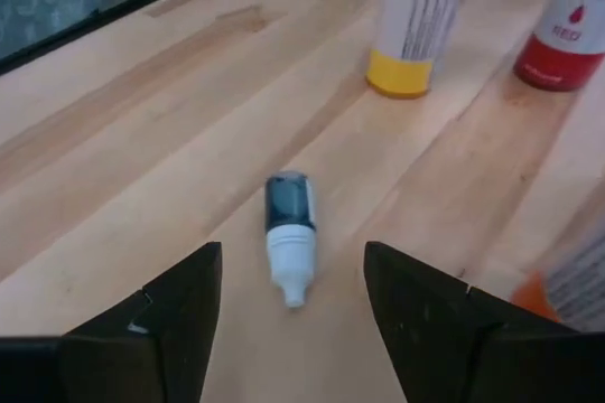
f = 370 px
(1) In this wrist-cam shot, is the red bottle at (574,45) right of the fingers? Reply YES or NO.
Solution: YES
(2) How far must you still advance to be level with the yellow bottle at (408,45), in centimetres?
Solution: 8.8 cm
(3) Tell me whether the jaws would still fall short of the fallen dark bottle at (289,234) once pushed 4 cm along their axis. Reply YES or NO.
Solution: NO
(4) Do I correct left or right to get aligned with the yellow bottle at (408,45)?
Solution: right
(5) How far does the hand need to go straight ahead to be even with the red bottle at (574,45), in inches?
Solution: 3.5 in
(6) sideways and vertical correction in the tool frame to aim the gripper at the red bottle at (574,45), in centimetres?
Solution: right by 13.4 cm, then up by 6.4 cm
